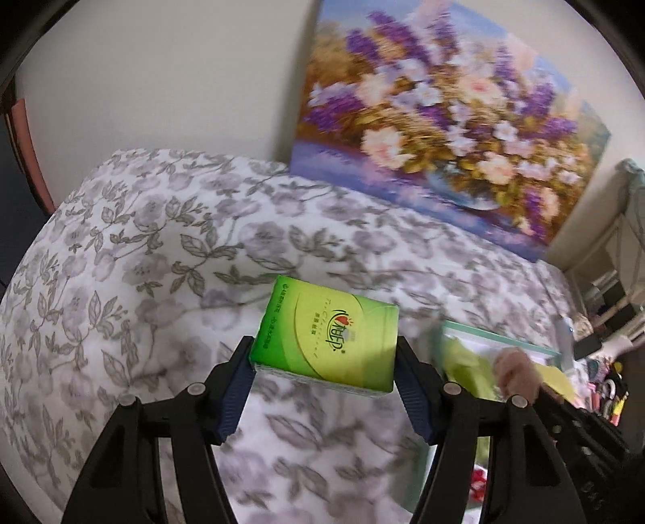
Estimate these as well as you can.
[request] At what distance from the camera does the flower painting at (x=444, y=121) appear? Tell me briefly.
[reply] Roughly 0.298 meters from the viewpoint.
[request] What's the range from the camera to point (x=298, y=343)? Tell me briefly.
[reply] Roughly 0.098 meters from the viewpoint.
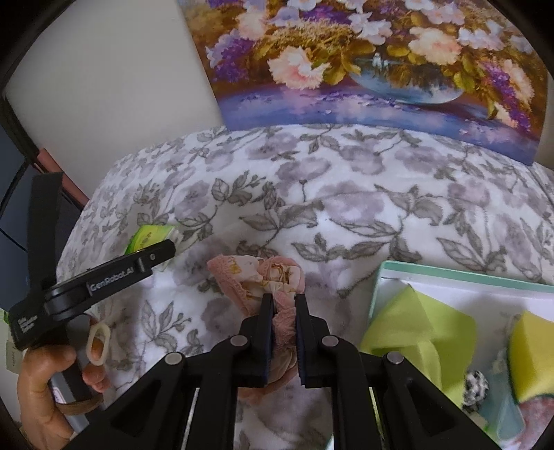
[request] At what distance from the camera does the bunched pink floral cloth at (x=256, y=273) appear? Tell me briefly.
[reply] Roughly 0.131 meters from the viewpoint.
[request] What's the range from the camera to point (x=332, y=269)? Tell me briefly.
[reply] Roughly 0.180 meters from the viewpoint.
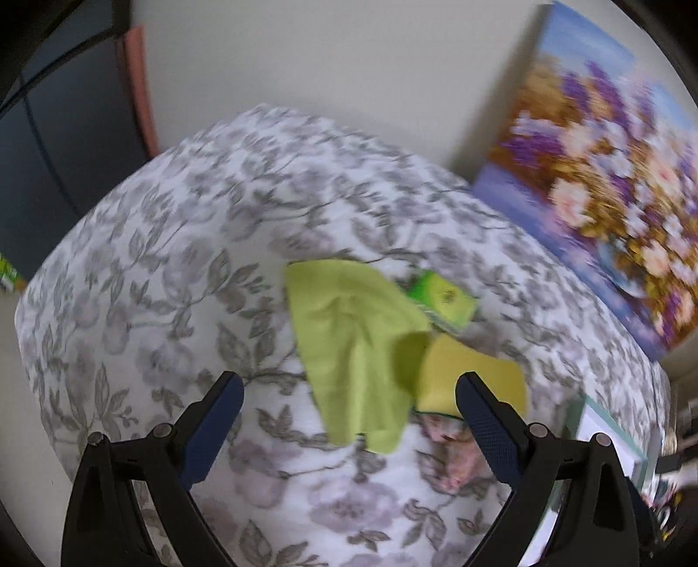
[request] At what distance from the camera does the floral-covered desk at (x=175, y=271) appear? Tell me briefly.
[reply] Roughly 0.254 meters from the viewpoint.
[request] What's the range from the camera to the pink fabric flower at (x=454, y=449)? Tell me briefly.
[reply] Roughly 0.178 meters from the viewpoint.
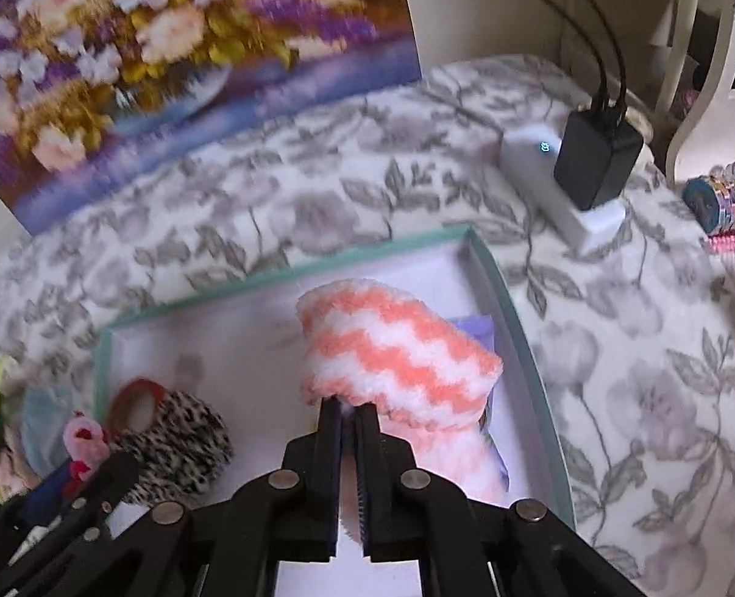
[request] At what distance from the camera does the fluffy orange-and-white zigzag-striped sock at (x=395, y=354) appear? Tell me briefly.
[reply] Roughly 0.131 meters from the viewpoint.
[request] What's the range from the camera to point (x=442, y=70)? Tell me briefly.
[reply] Roughly 0.389 meters from the viewpoint.
